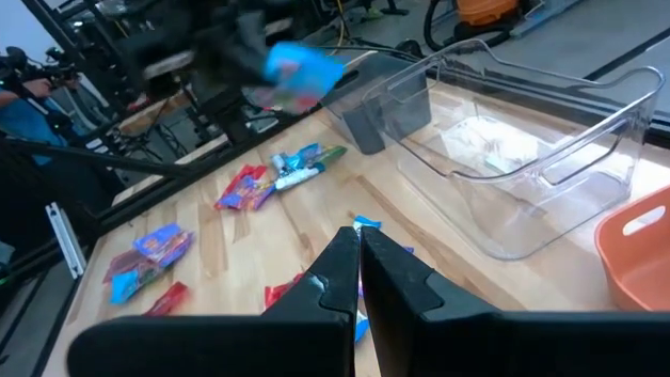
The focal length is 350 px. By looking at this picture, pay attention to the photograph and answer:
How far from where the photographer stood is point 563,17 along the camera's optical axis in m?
2.355

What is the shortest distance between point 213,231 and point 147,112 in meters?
1.168

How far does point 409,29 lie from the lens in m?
3.020

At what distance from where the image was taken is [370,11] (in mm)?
3857

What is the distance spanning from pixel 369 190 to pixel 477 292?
0.654 feet

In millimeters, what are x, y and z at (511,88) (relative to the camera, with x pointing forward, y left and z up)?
(478, -245, 139)

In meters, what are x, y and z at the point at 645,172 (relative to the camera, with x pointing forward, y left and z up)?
(0.316, -0.285, 0.015)

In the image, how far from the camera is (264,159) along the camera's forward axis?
25.98 inches

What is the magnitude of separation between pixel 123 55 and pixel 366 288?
0.953 ft

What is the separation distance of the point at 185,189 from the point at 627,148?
2.255ft

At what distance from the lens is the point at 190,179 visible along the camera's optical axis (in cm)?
71.8

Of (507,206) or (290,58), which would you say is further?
(290,58)

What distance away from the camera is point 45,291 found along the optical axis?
63.3 cm

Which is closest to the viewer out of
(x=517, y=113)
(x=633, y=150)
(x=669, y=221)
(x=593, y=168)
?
(x=669, y=221)

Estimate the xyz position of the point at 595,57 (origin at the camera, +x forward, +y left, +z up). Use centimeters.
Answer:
(187.7, -142.5, 71.6)

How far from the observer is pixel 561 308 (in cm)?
26.1

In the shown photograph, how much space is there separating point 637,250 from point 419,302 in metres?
0.274

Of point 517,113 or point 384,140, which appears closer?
point 517,113

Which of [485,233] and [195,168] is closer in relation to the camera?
[485,233]

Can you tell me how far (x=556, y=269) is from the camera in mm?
284

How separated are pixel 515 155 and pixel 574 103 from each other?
98 mm

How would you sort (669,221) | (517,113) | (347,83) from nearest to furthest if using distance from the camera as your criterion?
1. (669,221)
2. (517,113)
3. (347,83)

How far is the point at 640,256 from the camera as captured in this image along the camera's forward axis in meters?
0.249
